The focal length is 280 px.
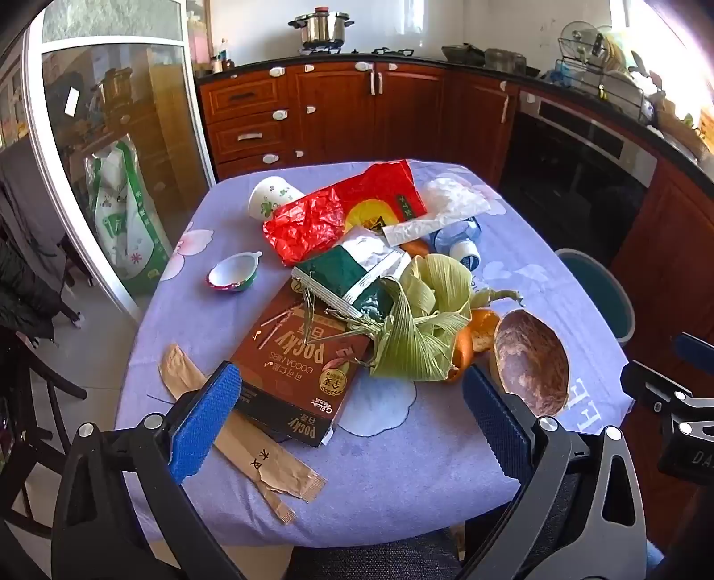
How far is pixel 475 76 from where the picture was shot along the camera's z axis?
2.775ft

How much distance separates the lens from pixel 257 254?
29.3 centimetres

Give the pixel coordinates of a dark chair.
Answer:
(26,401)

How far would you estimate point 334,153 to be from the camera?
4.201 feet

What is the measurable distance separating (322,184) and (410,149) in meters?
1.081

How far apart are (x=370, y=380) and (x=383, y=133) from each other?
1.351m

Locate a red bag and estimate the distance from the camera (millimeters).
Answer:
(339, 209), 333 millimeters

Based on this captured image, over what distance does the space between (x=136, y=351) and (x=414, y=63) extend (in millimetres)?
1477

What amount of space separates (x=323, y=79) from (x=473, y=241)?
3.848 feet

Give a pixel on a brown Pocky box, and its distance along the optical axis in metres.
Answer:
(294, 361), 0.210 metres

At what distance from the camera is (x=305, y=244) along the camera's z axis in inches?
12.57

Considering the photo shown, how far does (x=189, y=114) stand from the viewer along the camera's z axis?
0.904 meters

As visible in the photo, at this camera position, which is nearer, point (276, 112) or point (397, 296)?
point (397, 296)

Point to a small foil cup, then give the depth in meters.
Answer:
(234, 272), 0.295 meters

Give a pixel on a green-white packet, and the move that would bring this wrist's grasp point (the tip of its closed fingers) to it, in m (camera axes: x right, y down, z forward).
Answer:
(352, 272), offset (0.004, -0.050, 0.122)

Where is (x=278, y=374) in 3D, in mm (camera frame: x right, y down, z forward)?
(-54, 66, 202)

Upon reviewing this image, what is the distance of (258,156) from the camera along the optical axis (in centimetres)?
120.6

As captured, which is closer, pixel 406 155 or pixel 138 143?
pixel 138 143

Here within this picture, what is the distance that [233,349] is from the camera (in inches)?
9.57

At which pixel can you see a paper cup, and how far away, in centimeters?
[267,196], 34.3 centimeters

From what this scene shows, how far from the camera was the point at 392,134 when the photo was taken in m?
1.242

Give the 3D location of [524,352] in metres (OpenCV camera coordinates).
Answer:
(0.170, 0.061, 0.221)

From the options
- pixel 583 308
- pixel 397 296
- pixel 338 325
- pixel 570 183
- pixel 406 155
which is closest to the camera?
pixel 397 296
